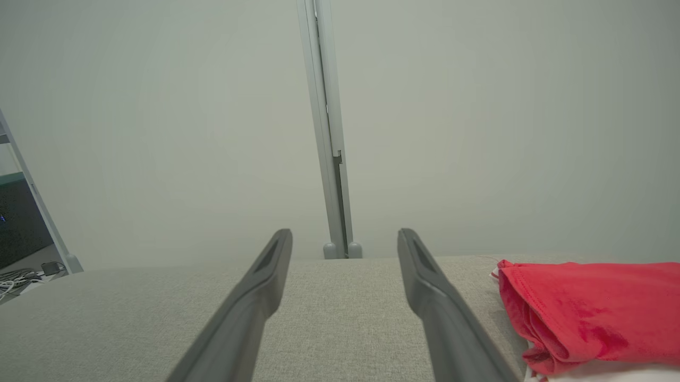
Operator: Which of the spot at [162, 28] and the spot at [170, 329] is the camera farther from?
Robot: spot at [162, 28]
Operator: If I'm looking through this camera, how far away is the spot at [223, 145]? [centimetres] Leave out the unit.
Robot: 69.5
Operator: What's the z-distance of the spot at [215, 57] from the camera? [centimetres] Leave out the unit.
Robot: 62.1
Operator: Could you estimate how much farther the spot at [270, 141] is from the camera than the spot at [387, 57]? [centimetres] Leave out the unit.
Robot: 10.3
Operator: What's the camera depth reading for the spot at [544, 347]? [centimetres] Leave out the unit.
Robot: 19.2
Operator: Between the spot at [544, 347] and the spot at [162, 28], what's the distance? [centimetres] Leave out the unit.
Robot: 90.0
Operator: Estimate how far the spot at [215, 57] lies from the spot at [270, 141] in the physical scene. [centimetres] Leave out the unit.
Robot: 23.2
